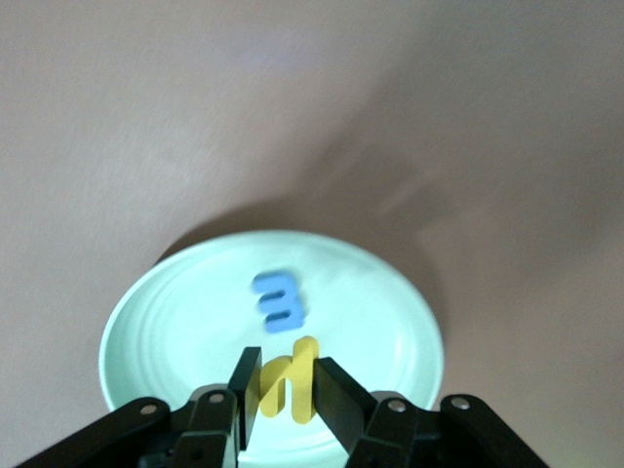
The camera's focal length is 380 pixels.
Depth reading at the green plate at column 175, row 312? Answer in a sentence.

From the viewpoint of this photo, the green plate at column 175, row 312 is 22.5 cm away.

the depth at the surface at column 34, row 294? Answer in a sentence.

The surface at column 34, row 294 lies at roughly 22.1 cm from the camera.

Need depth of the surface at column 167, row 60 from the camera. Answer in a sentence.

The range from the camera to the surface at column 167, row 60 is 17.5 cm.

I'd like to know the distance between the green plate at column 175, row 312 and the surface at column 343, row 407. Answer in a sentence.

Between the green plate at column 175, row 312 and the surface at column 343, row 407, the distance is 14.1 cm.

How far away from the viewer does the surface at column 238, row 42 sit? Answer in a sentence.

In this image, the depth of the surface at column 238, row 42 is roughly 17.3 cm.

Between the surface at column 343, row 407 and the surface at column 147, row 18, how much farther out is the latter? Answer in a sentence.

The surface at column 147, row 18 sits deeper in the scene than the surface at column 343, row 407, by 4.9 cm.

